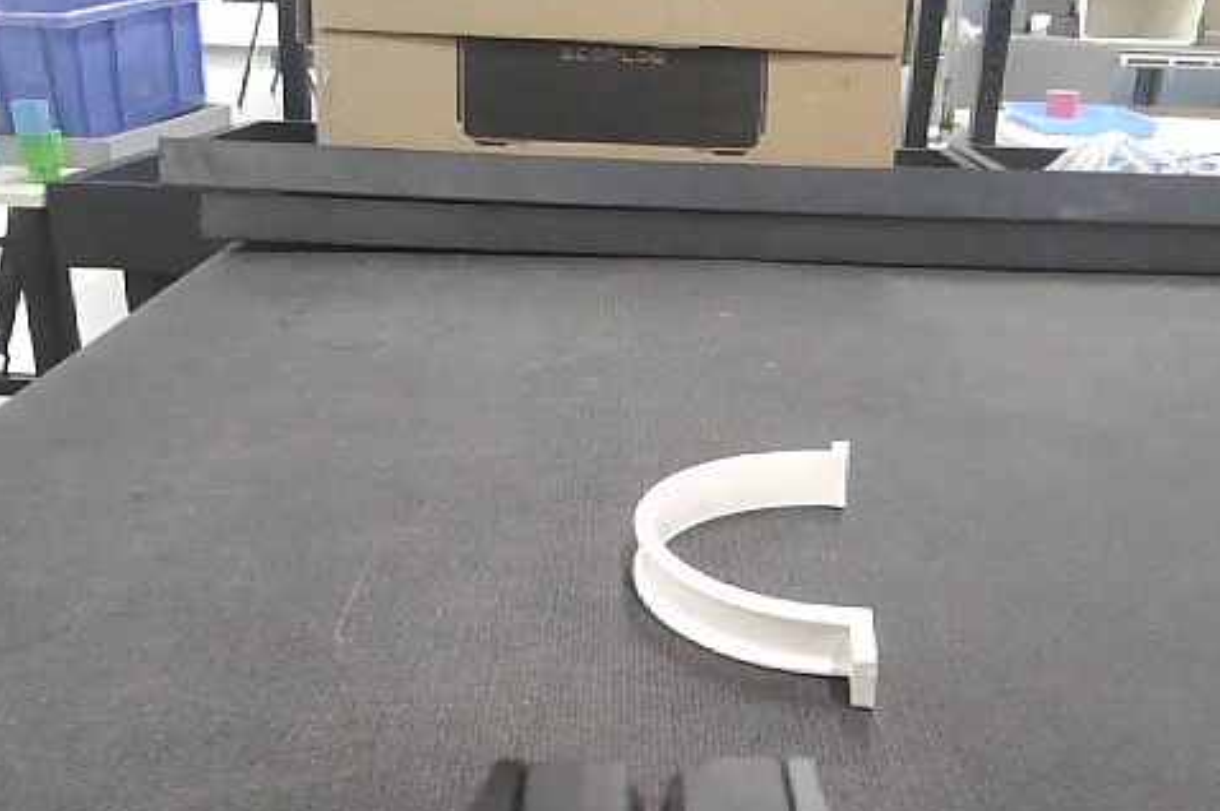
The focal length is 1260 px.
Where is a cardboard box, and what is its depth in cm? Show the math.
Location: (412, 93)
Opposite edges: (323, 88), (897, 112)
Span in the image = √((897 − 323)² + (112 − 88)²) = 575 px
Real span ≈ 46.8 cm
Depth = focal length × real span ÷ span in the image = 1260 × 46.8 ÷ 575 = 102.6 cm
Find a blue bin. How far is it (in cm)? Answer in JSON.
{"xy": [116, 57], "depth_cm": 158.3}
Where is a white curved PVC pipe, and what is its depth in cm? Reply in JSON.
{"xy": [825, 641], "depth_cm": 44.3}
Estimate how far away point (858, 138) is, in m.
1.04
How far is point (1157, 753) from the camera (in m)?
0.42
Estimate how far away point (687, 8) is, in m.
1.00
